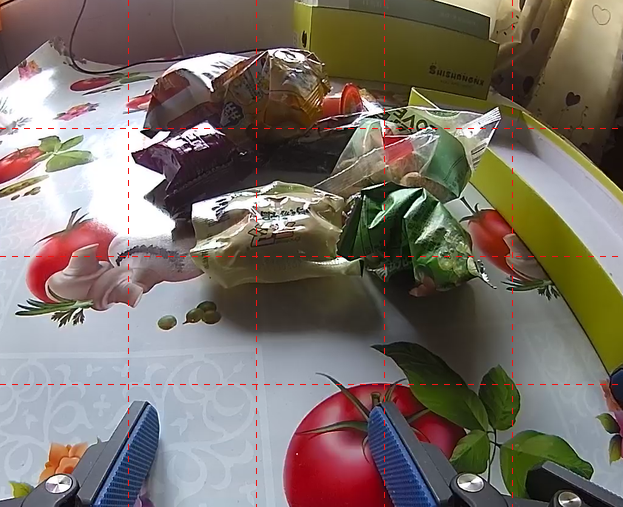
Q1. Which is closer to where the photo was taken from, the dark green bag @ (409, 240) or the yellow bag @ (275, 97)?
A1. The dark green bag.

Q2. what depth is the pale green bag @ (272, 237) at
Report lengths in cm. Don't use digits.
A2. Fifteen centimetres.

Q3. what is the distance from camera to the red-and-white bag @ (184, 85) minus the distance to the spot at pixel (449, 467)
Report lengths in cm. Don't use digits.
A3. Sixteen centimetres.

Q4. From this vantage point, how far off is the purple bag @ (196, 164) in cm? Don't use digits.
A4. Nineteen centimetres.

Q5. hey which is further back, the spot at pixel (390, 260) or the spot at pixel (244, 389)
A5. The spot at pixel (390, 260).

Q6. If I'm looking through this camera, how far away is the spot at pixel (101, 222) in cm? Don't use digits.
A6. Nineteen centimetres.

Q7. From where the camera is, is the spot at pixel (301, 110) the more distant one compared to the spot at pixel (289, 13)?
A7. No.

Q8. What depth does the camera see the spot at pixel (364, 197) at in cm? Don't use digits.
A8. Sixteen centimetres.

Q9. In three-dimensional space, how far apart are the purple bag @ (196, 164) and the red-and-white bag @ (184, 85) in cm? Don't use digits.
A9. Nine centimetres.

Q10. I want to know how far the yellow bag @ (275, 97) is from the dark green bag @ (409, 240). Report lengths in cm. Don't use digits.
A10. Twelve centimetres.

